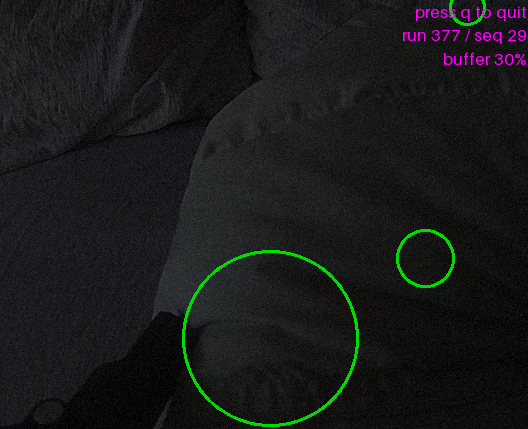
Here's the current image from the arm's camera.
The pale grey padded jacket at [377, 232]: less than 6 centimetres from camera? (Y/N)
N
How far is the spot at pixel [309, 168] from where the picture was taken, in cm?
10.1 centimetres
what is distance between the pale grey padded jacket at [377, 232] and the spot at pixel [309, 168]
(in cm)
2.2 centimetres
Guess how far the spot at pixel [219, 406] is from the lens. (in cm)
9.1 centimetres
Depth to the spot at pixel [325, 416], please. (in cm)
8.4 centimetres
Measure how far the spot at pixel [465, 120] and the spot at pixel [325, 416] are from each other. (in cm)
7.7 centimetres
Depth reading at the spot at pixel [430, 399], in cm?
8.4 centimetres
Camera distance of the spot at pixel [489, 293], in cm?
8.8 centimetres
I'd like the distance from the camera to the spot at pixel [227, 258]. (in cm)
10.4 centimetres
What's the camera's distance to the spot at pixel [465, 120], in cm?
9.8 centimetres
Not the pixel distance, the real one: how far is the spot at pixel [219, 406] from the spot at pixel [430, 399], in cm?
4.6 centimetres
